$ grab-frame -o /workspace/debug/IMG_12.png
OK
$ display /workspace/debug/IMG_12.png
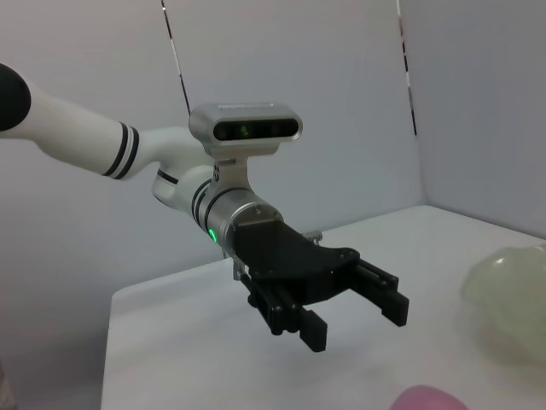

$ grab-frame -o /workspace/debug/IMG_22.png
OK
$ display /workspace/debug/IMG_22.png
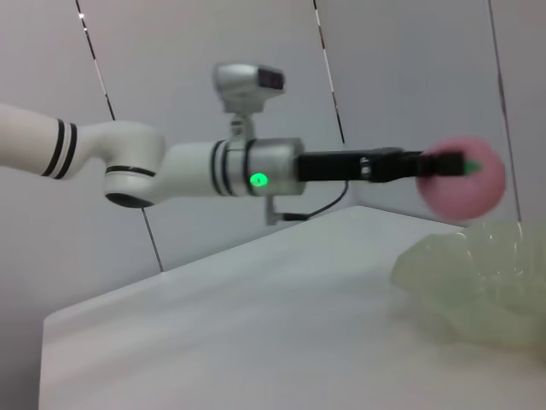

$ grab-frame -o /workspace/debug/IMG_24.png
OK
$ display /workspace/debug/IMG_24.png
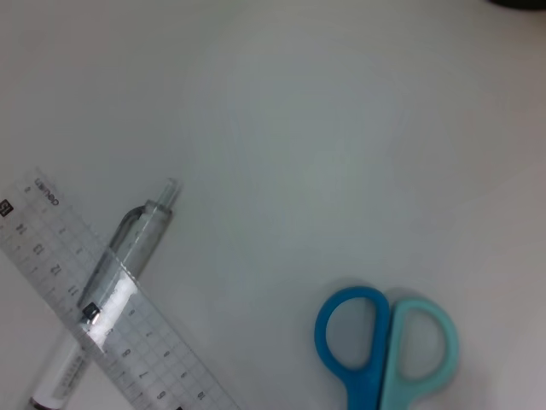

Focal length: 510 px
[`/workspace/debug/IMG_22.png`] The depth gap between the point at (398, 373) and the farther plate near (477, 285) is 4 in.
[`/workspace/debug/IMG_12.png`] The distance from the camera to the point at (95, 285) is 35 in.
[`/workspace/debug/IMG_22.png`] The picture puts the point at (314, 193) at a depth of 40 in.
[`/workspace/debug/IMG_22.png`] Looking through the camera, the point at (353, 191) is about 41 in away.
